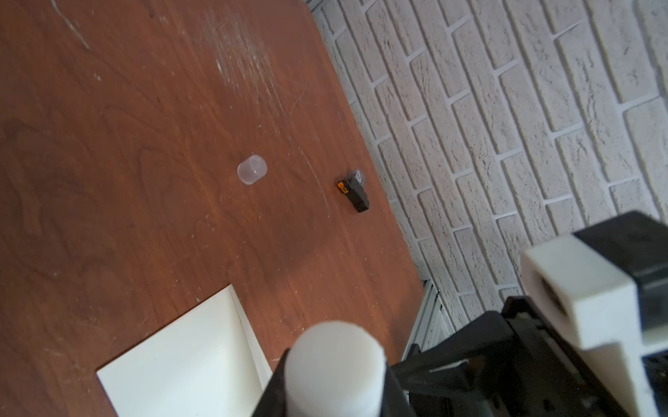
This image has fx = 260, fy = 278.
Relative to the camera, pixel <578, 127> sits at a depth of 47.4cm.
Comparing pixel <535, 376> and pixel <177, 327>, the more distant object is pixel <177, 327>.
Measured from the camera, pixel <253, 353> is 25.6cm away.
The front-to-back separation from pixel <38, 245> back to pixel <49, 0> is 4.8cm.
